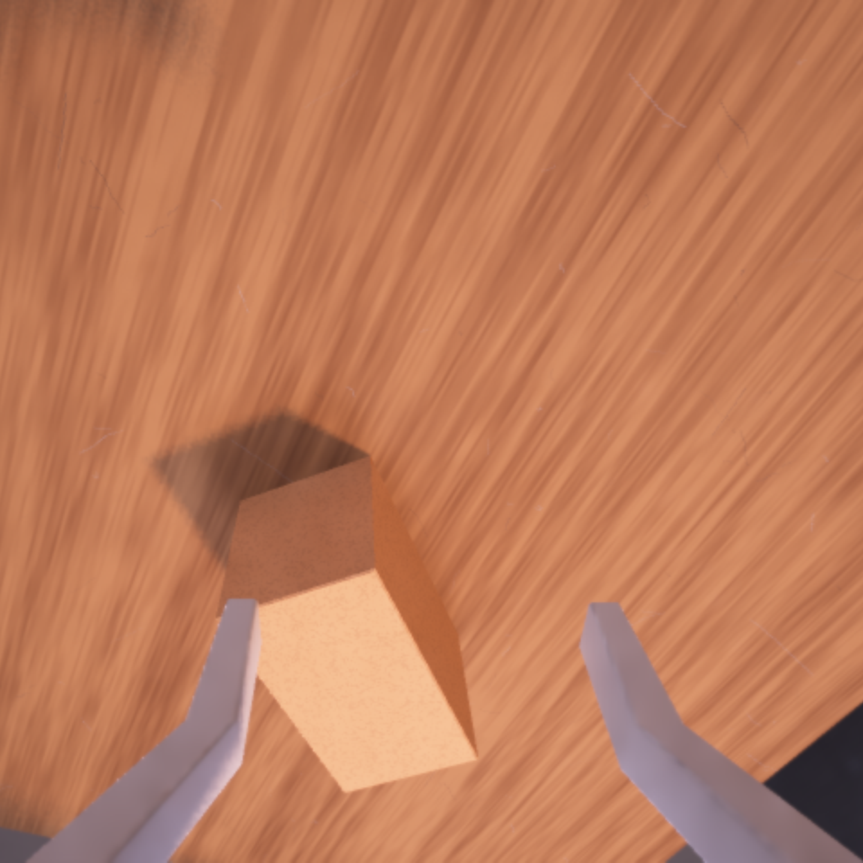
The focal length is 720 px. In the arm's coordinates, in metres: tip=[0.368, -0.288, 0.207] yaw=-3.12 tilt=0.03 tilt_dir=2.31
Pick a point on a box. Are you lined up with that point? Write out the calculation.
Box: at (351, 628)
Spot straight below the gripper: (382, 263)
Offset right in the image: about -0.012 m
Offset up in the image: about -0.113 m
Image right, in the arm's axes = (cos(yaw), sin(yaw)) = (cos(-3.12), sin(-3.12)) = (-1.000, -0.022)
Image up, in the arm's axes = (-sin(yaw), cos(yaw)) = (0.022, -1.000)
Move = offset right * image right + offset up * image up = -0.012 * (-1.000, -0.022) + (-0.113) * (0.022, -1.000) = (0.010, 0.113) m
Target = tip + move = (0.368, -0.288) + (0.010, 0.113) = (0.378, -0.175) m
Distance to move = sqrt(0.010^2 + 0.113^2) = 0.113 m
Lined up (within 0.02 m)? 0.113 >= 0.02, so no
